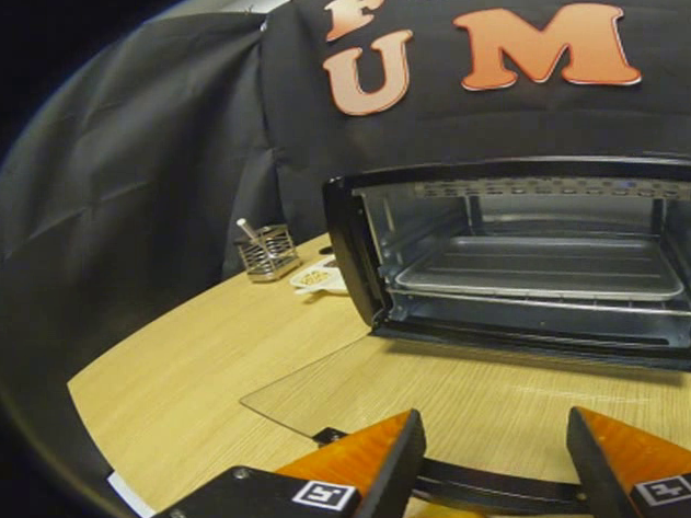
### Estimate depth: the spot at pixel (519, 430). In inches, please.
7.2 inches

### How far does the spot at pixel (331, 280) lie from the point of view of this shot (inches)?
23.0 inches

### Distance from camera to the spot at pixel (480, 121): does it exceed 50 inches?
no

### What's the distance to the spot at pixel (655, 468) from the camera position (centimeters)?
5.5 centimeters

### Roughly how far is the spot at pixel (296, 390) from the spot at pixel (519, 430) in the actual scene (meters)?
0.205 meters

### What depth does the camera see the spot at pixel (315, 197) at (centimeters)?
133.2 centimeters

